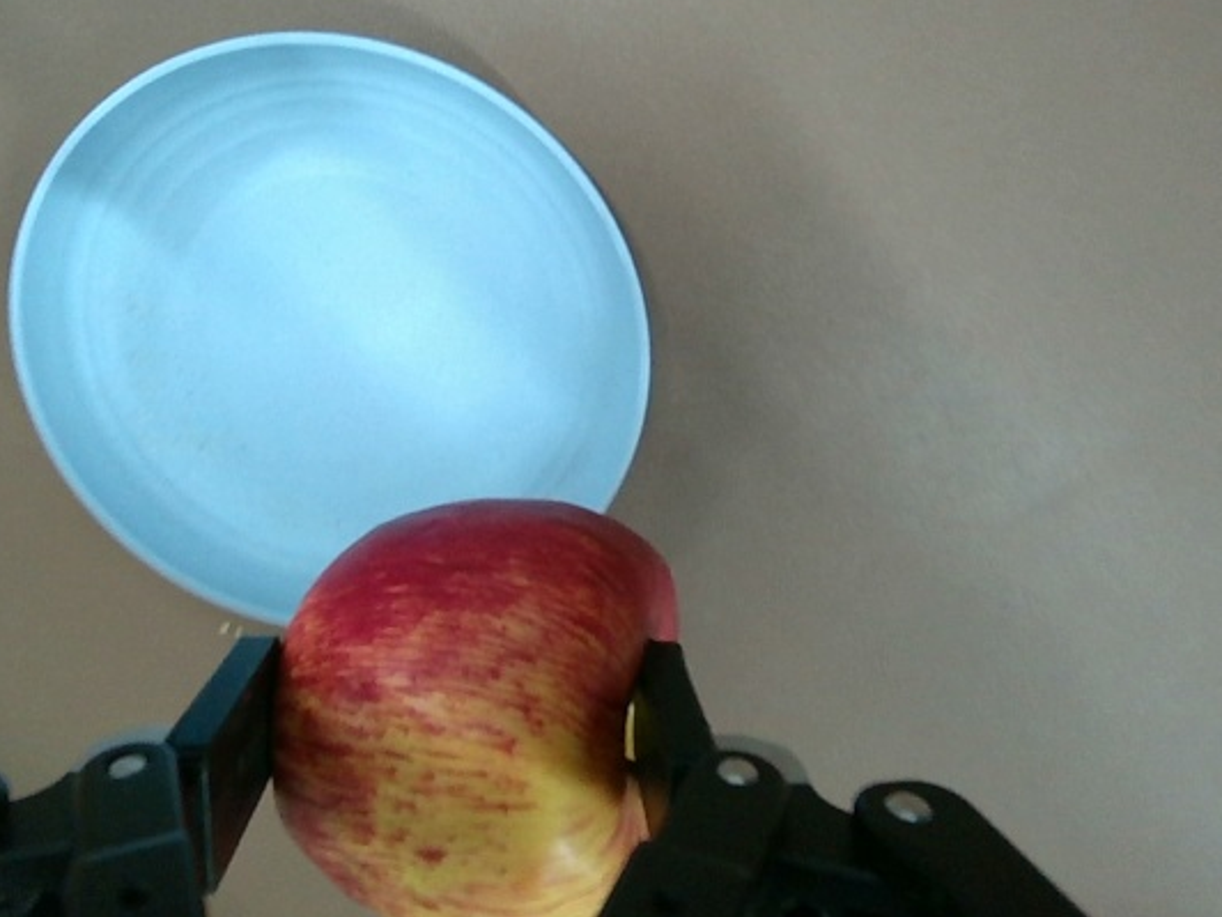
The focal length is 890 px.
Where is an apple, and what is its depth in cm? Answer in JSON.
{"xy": [462, 656], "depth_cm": 12.5}
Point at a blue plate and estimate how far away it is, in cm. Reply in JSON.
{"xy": [325, 297], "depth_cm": 29.4}
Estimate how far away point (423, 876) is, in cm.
12.1
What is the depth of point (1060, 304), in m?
0.290
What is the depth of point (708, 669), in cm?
35.1
